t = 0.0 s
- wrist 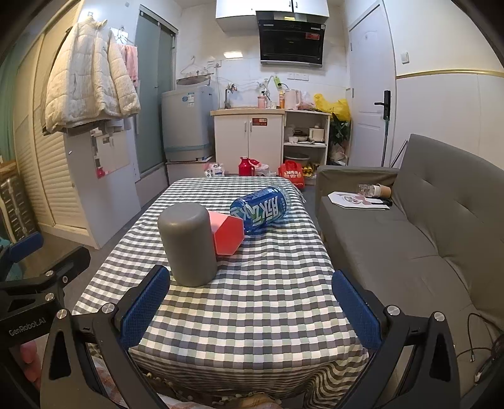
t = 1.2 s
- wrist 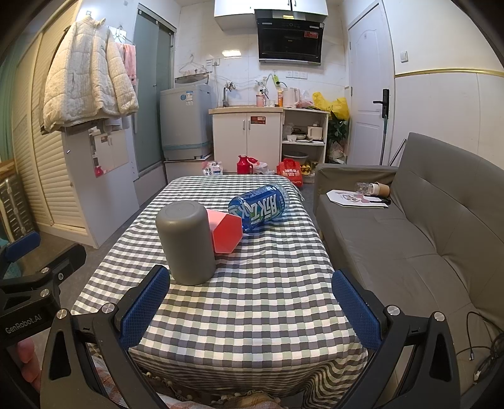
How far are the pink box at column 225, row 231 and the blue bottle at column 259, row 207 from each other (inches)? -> ~3.3 in
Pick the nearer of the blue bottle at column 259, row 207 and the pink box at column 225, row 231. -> the pink box
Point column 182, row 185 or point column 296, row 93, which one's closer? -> point column 182, row 185
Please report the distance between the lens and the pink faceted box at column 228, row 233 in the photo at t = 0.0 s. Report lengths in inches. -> ~11.6 in
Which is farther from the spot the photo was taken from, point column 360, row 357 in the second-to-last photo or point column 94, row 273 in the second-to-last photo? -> point column 94, row 273 in the second-to-last photo
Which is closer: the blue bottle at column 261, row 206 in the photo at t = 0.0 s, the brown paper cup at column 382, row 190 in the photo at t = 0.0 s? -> the blue bottle
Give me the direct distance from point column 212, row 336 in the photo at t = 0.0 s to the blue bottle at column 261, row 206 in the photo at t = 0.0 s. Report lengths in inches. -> ~9.0 in
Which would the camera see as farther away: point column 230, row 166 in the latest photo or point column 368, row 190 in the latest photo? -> point column 230, row 166 in the latest photo
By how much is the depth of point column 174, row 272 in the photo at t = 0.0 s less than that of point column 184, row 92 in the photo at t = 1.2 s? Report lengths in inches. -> 53.3 in
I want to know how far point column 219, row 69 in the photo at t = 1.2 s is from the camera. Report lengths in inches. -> ~73.9 in
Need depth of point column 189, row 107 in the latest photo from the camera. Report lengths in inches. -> ~66.2 in
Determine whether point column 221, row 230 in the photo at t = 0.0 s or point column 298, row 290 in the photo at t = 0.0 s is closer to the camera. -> point column 298, row 290 in the photo at t = 0.0 s
